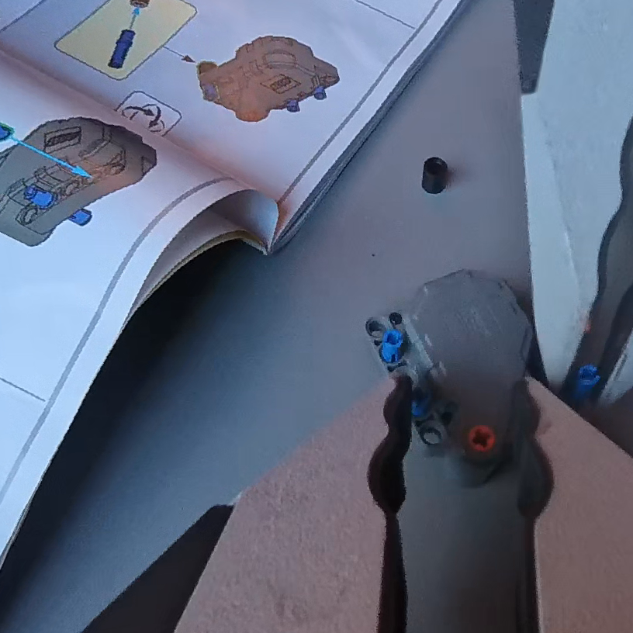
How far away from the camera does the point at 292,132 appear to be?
213mm

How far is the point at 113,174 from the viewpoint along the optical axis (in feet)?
0.529

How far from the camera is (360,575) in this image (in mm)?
78

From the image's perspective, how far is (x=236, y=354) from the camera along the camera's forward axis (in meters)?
0.182

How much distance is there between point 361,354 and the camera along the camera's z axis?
7.08 inches

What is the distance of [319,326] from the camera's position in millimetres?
185

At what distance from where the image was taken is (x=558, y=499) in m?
0.086

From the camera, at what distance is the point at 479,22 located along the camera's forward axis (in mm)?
241

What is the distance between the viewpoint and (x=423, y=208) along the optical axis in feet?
0.667
